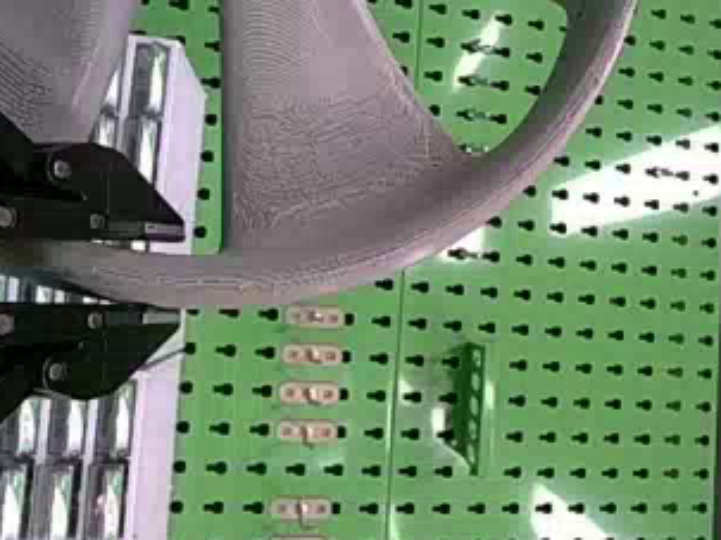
From the viewpoint of this photo, the spot at (707, 446) is seven hundred thirty-two millimetres away.
The spot at (450, 405) is at a depth of six hundred ninety-nine millimetres.
The depth of the spot at (703, 476) is seven hundred twenty-nine millimetres.
